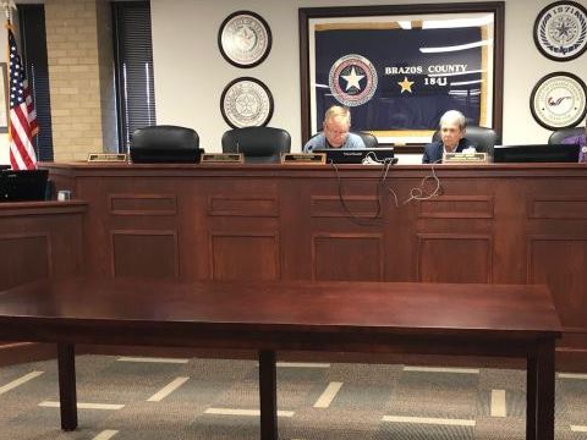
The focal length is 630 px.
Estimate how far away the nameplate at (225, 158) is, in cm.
357.4
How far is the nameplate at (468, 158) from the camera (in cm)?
332.4
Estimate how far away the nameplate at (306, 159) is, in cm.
348.4
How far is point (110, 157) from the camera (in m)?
3.729
